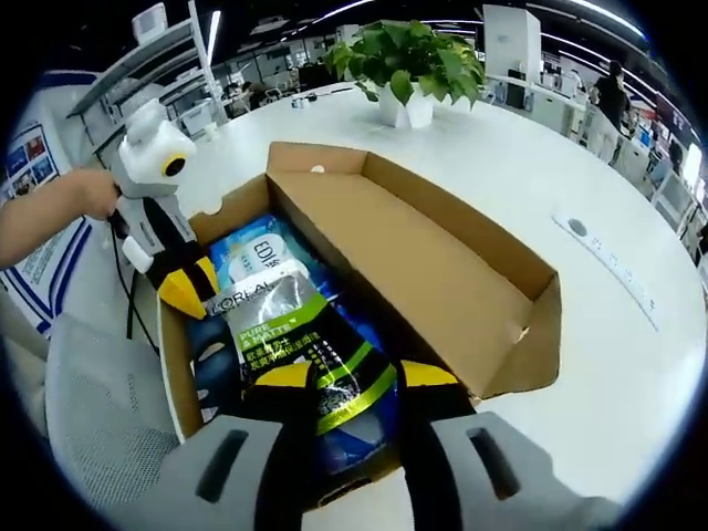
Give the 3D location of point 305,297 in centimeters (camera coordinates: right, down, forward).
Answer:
(-3.9, 2.8, 18.2)

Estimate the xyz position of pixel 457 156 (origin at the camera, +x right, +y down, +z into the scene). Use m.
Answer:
(0.199, -0.205, 0.390)

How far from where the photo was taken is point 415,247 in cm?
19.0

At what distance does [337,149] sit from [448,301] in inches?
9.85

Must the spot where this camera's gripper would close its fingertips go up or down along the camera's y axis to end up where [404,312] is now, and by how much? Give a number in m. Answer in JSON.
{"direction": "up", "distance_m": 0.028}

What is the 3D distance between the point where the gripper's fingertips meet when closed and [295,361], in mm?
49

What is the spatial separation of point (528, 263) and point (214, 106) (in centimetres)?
232.5

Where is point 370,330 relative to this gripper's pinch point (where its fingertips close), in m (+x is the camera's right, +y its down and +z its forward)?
(-0.002, -0.010, 0.021)

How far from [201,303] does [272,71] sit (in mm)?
6571

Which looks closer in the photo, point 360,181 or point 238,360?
point 238,360

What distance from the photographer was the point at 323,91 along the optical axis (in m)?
1.09

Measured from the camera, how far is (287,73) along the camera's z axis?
13.473ft

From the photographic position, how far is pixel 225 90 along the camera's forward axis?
4005 mm

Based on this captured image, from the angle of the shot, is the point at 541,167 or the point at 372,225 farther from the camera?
the point at 541,167

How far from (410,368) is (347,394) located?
4.3 centimetres

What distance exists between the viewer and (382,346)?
5.52 inches

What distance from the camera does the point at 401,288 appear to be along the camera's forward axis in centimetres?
13.8

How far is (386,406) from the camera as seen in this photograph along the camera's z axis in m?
0.12

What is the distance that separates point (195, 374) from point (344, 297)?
131 millimetres

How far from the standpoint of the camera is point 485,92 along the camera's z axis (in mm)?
1917

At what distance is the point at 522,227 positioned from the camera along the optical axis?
0.26 metres

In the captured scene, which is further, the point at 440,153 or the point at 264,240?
the point at 440,153

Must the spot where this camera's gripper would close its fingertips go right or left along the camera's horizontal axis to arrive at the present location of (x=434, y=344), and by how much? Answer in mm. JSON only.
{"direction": "right", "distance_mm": 28}

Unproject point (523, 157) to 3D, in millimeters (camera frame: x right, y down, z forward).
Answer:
(371, -229, 376)

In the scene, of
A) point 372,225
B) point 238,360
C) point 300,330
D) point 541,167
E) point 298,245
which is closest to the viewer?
point 238,360

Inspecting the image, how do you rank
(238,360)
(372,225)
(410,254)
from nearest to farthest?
(238,360)
(410,254)
(372,225)

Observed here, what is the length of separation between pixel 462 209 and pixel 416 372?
193mm
